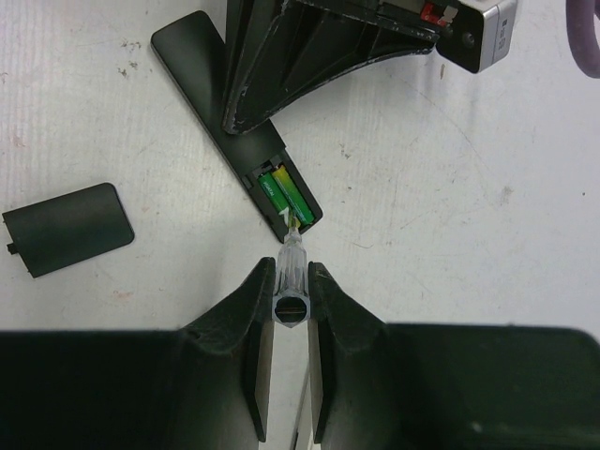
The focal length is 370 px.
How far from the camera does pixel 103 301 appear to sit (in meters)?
0.22

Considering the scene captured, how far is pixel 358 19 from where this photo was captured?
16.7 cm

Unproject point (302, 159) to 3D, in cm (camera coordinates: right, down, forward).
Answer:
(0.3, -4.5, 25.8)

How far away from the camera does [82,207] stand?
0.669ft

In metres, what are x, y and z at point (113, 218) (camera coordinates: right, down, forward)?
(-0.106, -0.003, 0.211)

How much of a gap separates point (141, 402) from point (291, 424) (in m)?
0.28

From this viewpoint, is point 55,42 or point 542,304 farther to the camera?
point 542,304

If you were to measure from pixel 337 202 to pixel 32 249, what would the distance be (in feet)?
0.62

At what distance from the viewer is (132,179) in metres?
0.22

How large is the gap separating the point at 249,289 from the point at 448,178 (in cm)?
25.2

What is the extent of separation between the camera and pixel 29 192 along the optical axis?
0.20m

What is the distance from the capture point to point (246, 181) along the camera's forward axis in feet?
0.78

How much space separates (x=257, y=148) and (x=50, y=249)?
0.13 metres

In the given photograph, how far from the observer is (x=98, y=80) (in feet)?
0.68

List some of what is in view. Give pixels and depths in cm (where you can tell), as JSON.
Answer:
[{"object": "scuffed white table", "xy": [469, 187], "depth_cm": 32.0}, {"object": "remote", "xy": [192, 56], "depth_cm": 21.2}, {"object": "clear-handled screwdriver", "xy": [292, 254]}]

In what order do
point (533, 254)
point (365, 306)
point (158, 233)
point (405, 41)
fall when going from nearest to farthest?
1. point (405, 41)
2. point (158, 233)
3. point (365, 306)
4. point (533, 254)

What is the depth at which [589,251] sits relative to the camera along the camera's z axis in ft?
1.30

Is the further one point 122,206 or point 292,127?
point 292,127
